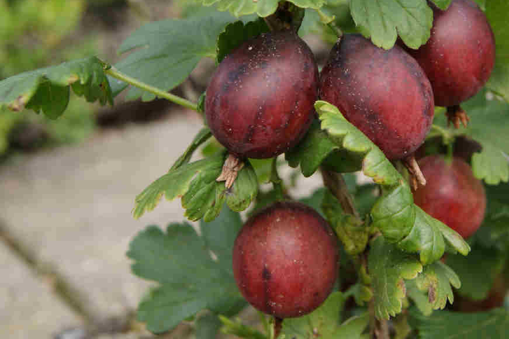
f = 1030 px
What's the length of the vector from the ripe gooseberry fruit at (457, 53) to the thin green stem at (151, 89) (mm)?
61
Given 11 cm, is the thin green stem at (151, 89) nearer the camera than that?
No
